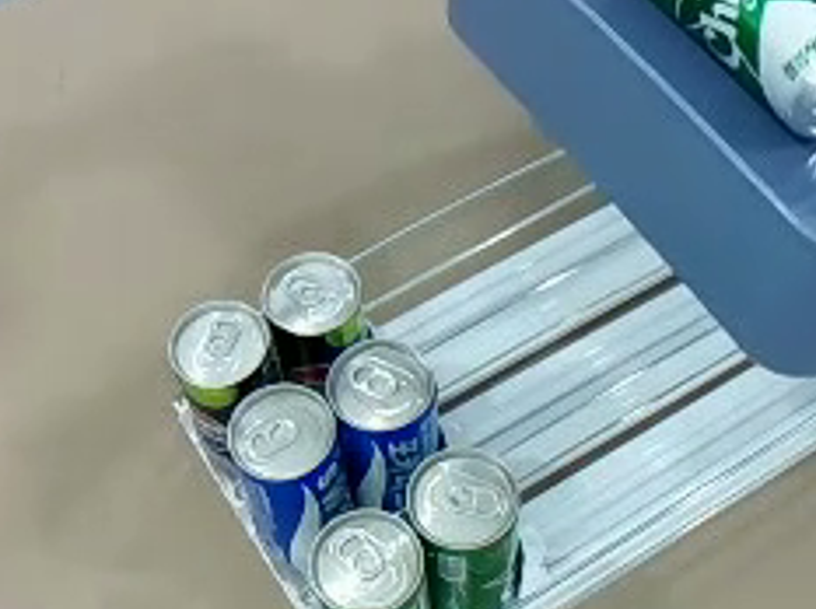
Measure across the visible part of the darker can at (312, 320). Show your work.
Real size ≈ 4.9 cm
Opposite edges: (269, 326), (363, 313)
Apparent size = sqrt((363 - 269)^2 + (326 - 313)^2) = 95 px
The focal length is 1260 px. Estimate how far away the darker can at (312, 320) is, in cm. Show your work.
Distance = focal length * real size / apparent size = 1260 * 4.9 / 95 = 65.0 cm
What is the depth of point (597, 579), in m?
0.704
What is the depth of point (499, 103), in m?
0.859
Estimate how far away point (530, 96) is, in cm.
54.4
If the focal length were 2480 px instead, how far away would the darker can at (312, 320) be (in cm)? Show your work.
Distance = focal length * real size / apparent size = 2480 * 4.9 / 95 = 127.9 cm
